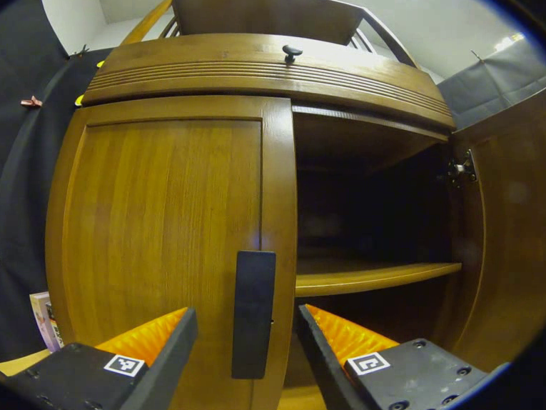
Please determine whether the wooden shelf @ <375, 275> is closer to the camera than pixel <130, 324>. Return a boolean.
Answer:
false
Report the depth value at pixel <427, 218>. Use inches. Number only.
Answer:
14
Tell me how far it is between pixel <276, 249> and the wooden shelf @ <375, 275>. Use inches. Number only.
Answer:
6
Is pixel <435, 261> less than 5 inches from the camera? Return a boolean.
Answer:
false
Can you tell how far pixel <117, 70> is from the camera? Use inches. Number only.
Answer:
8
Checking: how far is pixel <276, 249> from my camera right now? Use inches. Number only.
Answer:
8
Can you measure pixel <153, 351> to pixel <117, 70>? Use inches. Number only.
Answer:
15
